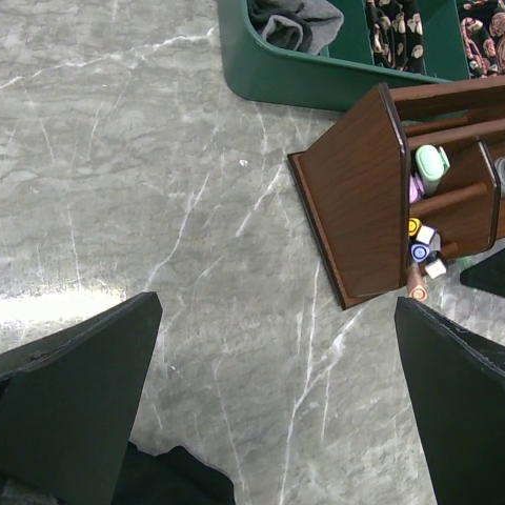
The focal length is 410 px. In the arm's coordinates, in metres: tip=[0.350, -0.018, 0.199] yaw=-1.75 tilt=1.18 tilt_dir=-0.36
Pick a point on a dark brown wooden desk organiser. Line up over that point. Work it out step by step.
Dark brown wooden desk organiser: pixel (351, 176)
Going straight down, the gripper lands at: (187, 334)
Offset right in the picture: about 0.096 m
Offset up in the picture: about 0.115 m
Picture right, in the arm's axes = (cos(yaw), sin(yaw)) = (cos(-1.75), sin(-1.75)) = (-0.178, -0.984)
Picture up, in the arm's axes = (-sin(yaw), cos(yaw)) = (0.984, -0.178)
Move = offset right * picture right + offset up * picture up = 0.096 * (-0.178, -0.984) + 0.115 * (0.984, -0.178) = (0.096, -0.115) m
New position = tip + move = (0.350, -0.018) + (0.096, -0.115) = (0.446, -0.133) m
Length of the move = sqrt(0.096^2 + (-0.115)^2) = 0.150 m
Already lined up (within 0.02 m)? 0.150 >= 0.02, so no
